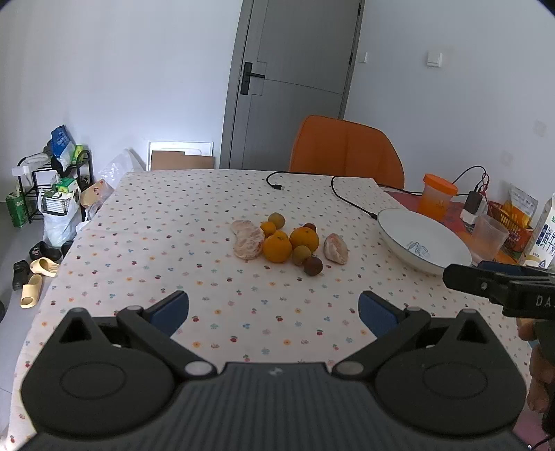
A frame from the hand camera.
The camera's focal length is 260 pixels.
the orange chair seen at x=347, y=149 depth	89.6 centimeters
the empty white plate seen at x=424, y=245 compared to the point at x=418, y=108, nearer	the empty white plate seen at x=424, y=245
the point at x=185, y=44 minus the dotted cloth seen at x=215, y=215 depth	82.7 centimeters
